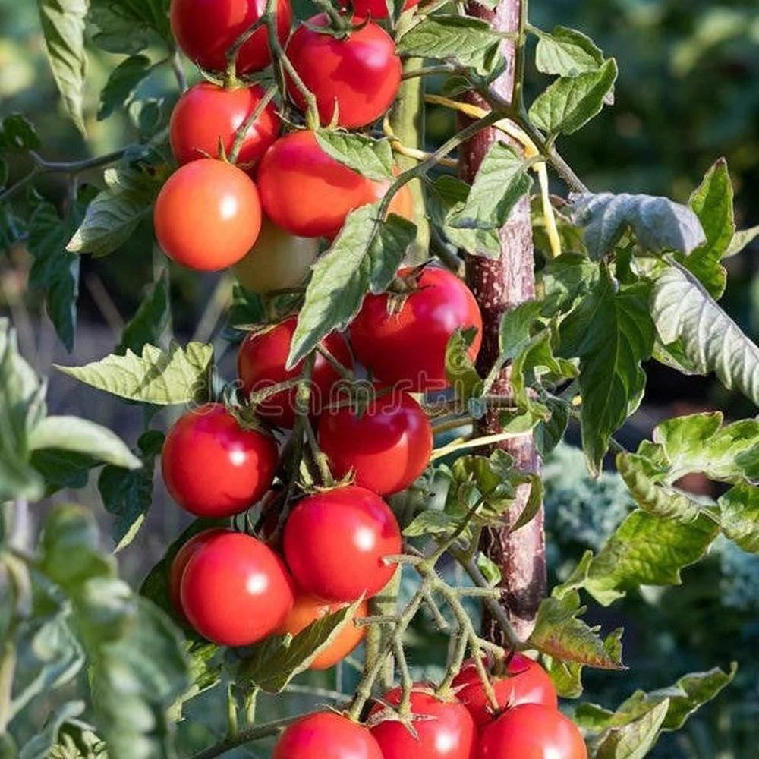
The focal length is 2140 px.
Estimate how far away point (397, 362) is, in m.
0.827
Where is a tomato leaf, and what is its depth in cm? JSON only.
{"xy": [349, 275], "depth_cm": 77.8}
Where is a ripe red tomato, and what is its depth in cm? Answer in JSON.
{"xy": [415, 332], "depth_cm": 81.5}
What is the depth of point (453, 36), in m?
0.796
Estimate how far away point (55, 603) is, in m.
0.655
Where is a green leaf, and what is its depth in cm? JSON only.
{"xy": [608, 358], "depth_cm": 80.4}
